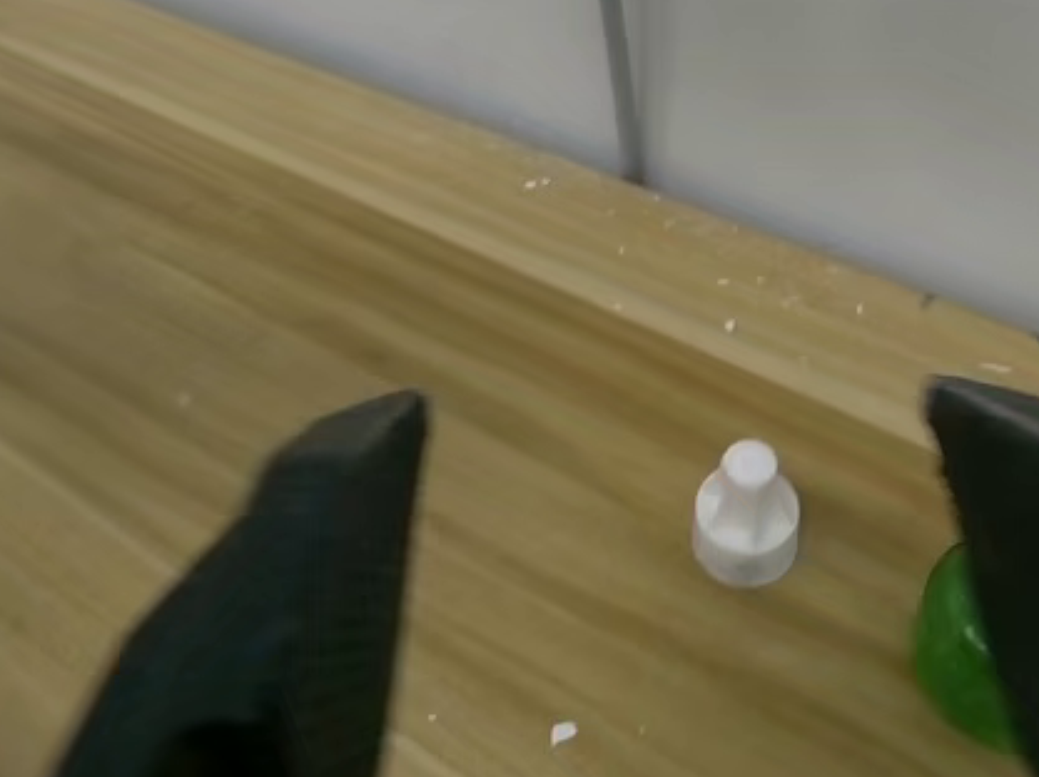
How much is the width of the small white cap, in centimeters? Number only.
2.5
